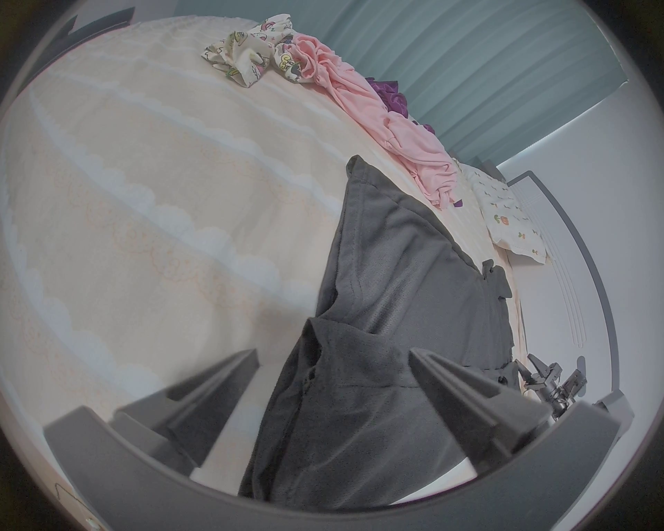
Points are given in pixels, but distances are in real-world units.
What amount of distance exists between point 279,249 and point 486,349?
0.336 metres

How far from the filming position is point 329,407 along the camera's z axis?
78 millimetres

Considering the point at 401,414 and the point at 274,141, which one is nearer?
the point at 401,414

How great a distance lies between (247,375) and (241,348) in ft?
0.045

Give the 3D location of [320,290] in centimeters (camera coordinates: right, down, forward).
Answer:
(-0.7, 1.5, 10.8)

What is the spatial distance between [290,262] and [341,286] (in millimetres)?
35

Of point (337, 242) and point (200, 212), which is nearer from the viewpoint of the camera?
point (200, 212)

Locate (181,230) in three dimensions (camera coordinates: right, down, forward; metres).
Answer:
(-0.079, -0.018, 0.076)

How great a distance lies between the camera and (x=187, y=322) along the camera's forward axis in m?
0.066

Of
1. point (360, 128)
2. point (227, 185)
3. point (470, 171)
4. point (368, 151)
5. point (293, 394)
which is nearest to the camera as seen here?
point (293, 394)

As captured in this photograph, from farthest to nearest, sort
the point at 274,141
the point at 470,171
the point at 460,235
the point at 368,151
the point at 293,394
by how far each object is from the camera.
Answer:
the point at 470,171
the point at 460,235
the point at 368,151
the point at 274,141
the point at 293,394

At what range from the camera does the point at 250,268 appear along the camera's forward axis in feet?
0.299

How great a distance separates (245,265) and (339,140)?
0.185 m

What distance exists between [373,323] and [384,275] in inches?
1.60

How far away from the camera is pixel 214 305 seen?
0.076 m

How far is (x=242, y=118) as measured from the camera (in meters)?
0.122

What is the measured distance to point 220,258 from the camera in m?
0.084

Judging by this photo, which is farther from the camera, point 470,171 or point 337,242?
point 470,171

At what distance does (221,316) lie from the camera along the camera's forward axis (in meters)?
0.076

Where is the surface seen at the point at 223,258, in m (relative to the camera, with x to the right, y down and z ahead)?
(-0.056, -0.004, 0.085)

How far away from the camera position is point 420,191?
0.275 m

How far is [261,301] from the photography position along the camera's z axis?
0.291ft

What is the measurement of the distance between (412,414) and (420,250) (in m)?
0.151
